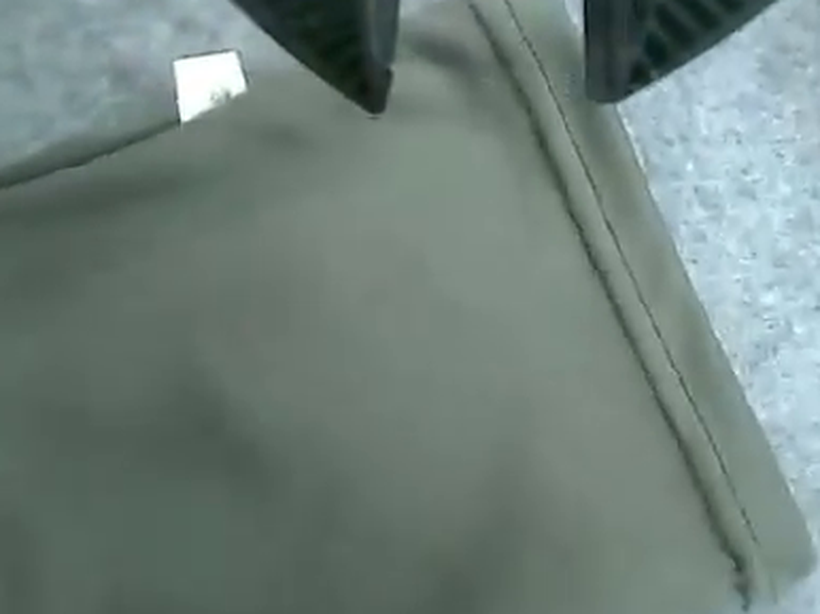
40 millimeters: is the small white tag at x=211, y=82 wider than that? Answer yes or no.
no
